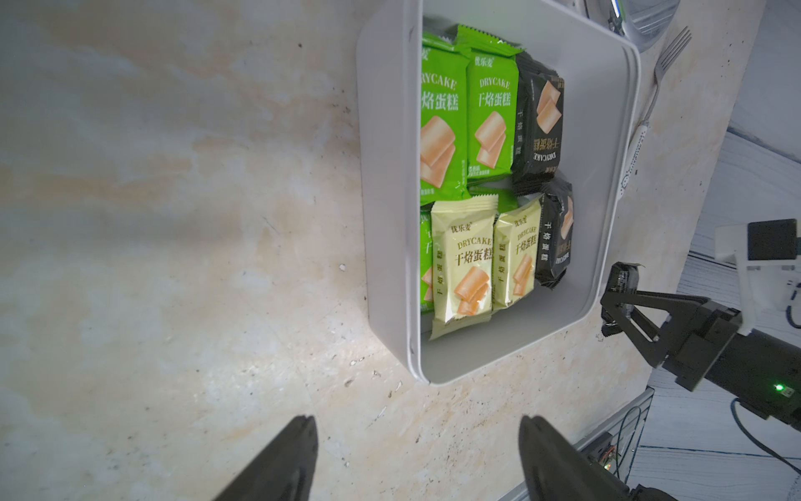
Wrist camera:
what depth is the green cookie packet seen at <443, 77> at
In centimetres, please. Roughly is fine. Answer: about 14 centimetres
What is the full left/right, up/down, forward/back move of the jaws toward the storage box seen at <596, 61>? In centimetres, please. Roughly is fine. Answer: right: 13 centimetres, up: 11 centimetres and forward: 16 centimetres
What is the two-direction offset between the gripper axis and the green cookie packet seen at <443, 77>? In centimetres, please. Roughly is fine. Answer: right: 2 centimetres and up: 10 centimetres
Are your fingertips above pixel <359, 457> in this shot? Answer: yes
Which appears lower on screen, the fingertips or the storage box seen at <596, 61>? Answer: the fingertips
